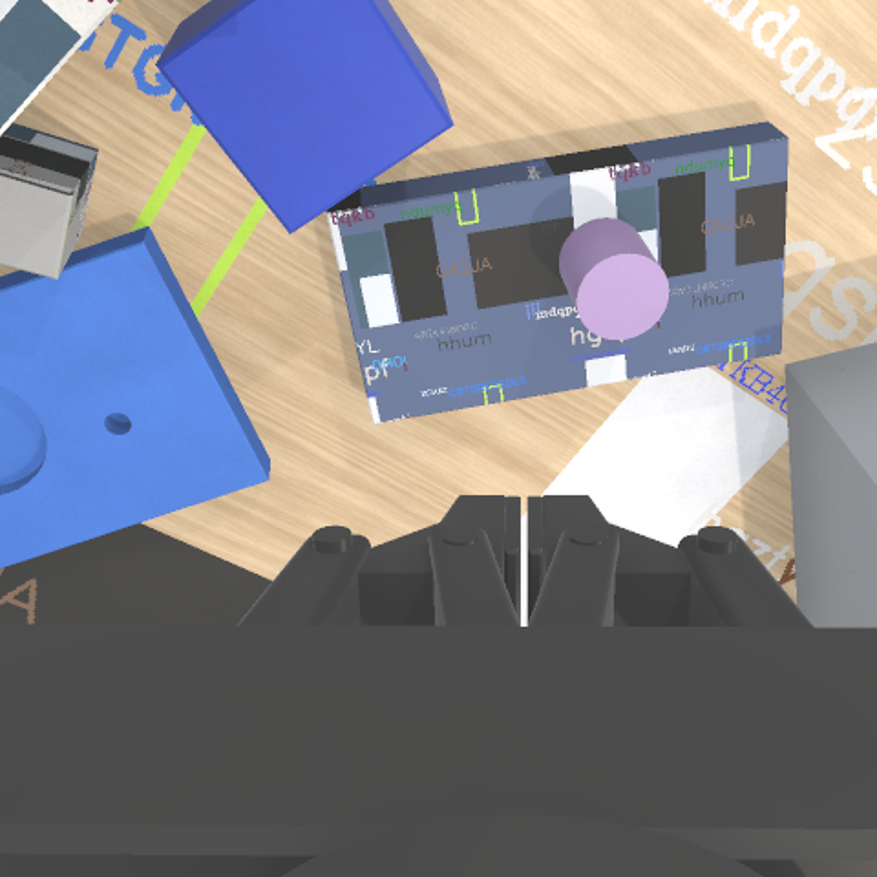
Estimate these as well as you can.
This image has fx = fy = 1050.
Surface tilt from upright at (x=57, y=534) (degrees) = 90
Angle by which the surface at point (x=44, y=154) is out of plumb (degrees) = 0
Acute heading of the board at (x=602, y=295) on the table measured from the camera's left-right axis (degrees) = 9
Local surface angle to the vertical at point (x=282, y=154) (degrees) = 90
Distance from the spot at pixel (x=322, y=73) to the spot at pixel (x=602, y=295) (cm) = 9
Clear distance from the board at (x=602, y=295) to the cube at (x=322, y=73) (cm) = 1
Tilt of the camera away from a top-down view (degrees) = 33
